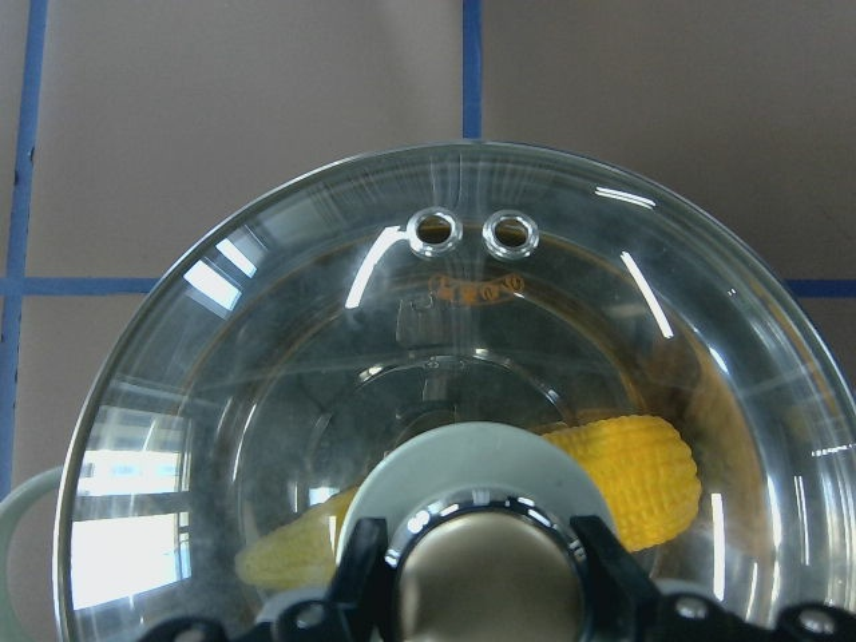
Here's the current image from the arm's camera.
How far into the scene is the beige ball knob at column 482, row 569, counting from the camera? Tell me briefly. Close to 0.127 meters.
